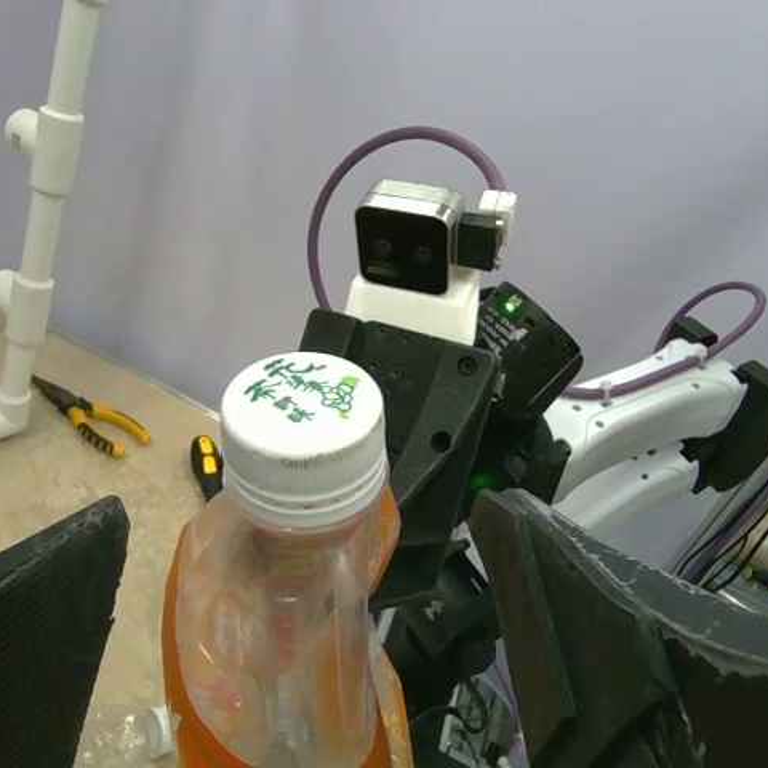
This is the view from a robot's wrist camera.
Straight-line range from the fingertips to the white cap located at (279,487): 1.0 in.
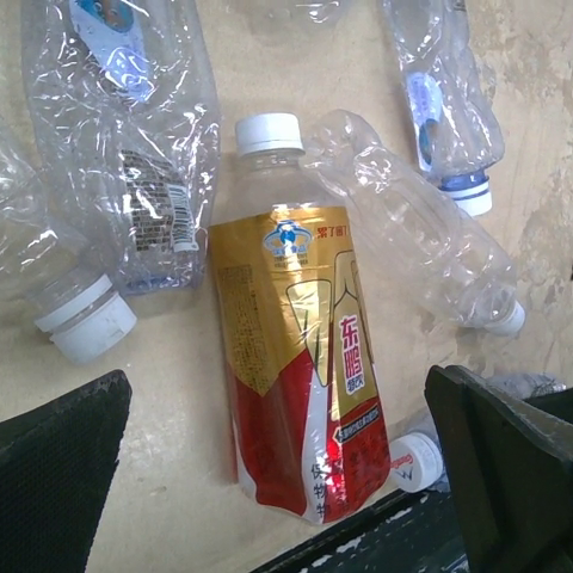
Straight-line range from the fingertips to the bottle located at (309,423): 3.1 in.
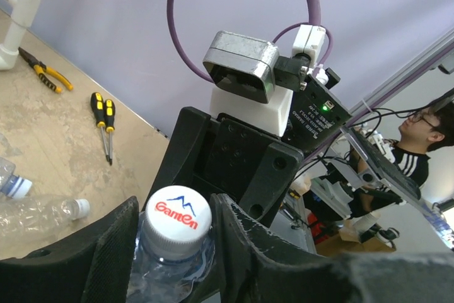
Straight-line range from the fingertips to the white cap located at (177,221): 1.1 in.
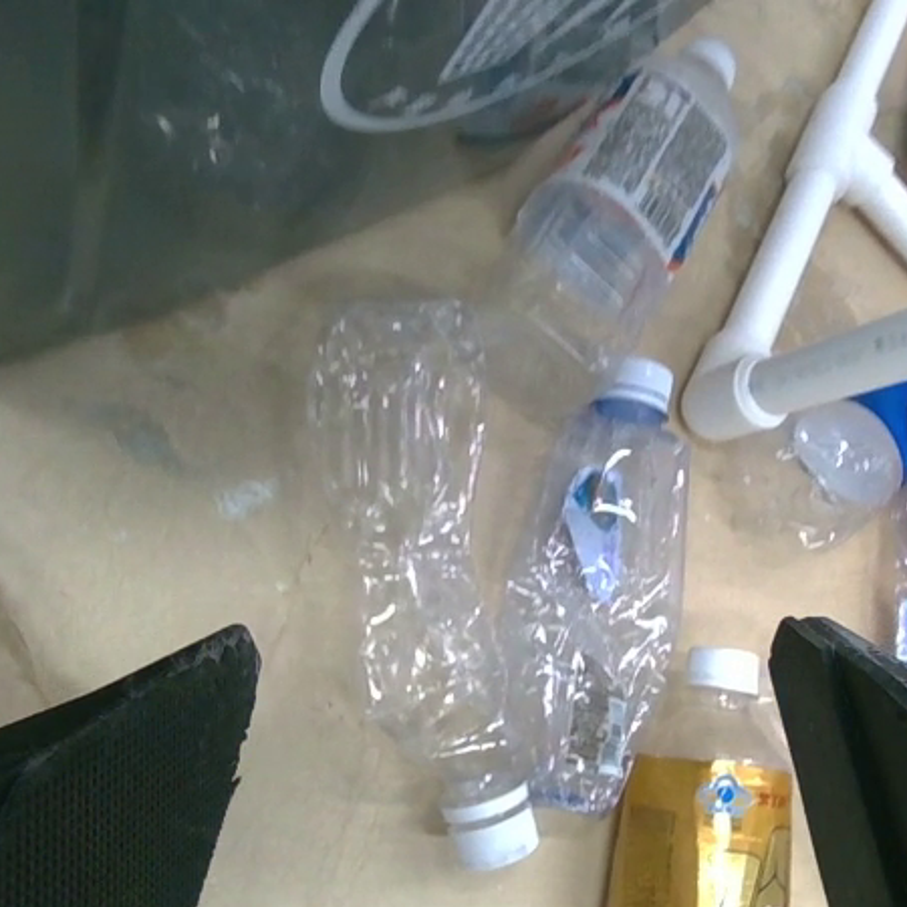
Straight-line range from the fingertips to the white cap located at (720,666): 8.6 in.
